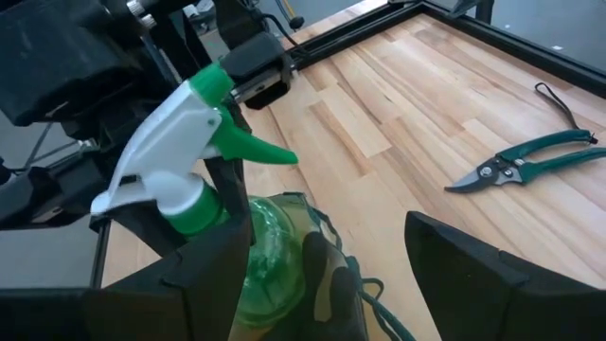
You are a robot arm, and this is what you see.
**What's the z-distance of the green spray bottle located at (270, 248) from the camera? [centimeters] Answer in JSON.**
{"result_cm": 19.5}

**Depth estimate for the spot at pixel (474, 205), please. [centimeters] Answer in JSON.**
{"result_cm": 34.9}

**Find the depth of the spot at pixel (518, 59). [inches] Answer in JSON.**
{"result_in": 18.8}

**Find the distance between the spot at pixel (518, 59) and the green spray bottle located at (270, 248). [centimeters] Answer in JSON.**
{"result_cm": 51.1}

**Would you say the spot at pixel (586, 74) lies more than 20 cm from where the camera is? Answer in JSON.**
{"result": true}

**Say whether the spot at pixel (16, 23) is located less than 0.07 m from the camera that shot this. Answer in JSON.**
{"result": false}

